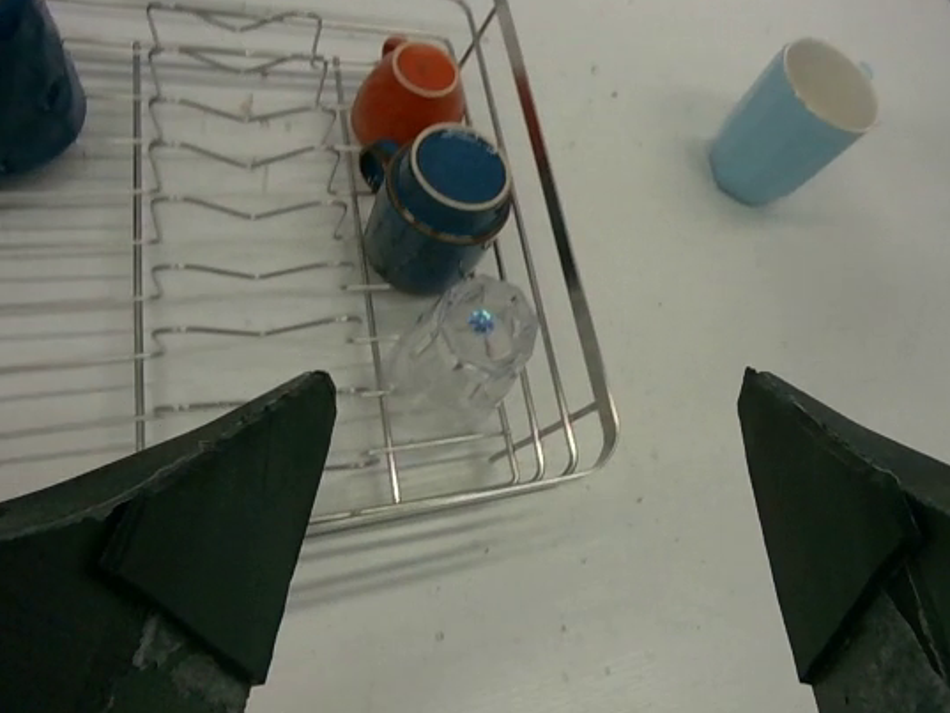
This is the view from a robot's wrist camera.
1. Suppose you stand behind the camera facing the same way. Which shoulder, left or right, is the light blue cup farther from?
left
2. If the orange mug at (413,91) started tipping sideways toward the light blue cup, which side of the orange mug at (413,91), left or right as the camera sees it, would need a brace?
right
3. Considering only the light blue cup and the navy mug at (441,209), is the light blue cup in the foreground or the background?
the background
